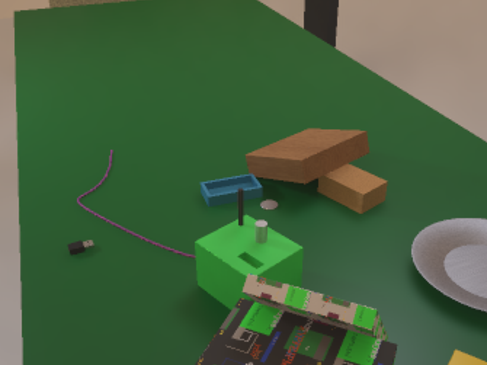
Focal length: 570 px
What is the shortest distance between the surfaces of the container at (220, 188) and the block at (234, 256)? 12.5 cm
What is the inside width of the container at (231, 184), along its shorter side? 3.4 cm
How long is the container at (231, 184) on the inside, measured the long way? 7.1 cm
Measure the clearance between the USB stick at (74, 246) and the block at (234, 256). 15.2 cm
